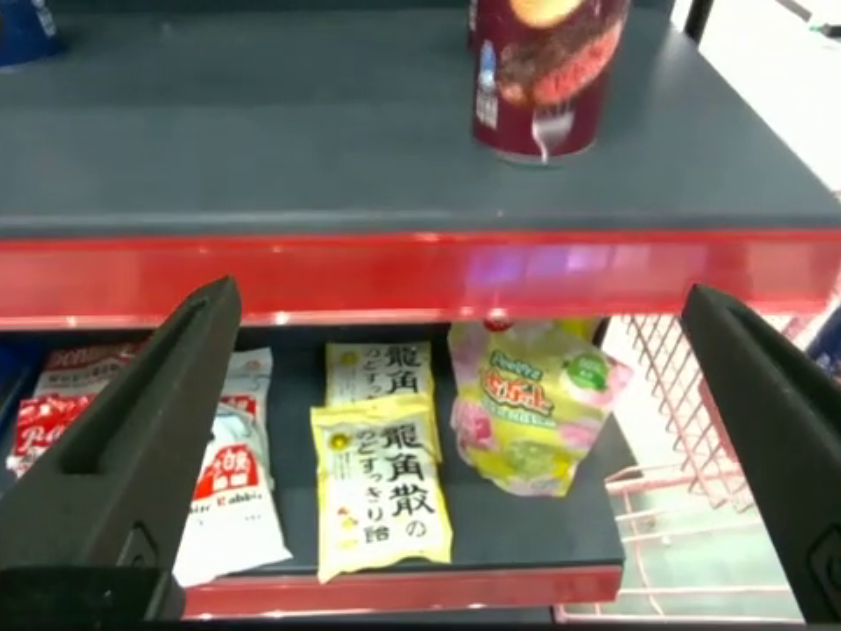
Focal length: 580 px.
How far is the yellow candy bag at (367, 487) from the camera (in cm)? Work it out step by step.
True size ≈ 11.4 cm
Endpoints: (320, 494), (436, 477)
Size in the image = √((436 - 320)² + (494 - 477)²) = 117 px
Depth = focal length × true size / size in the image = 580 × 11.4 / 117 = 56.5 cm
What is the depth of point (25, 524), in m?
0.071
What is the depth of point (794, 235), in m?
0.245
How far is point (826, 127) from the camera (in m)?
2.266
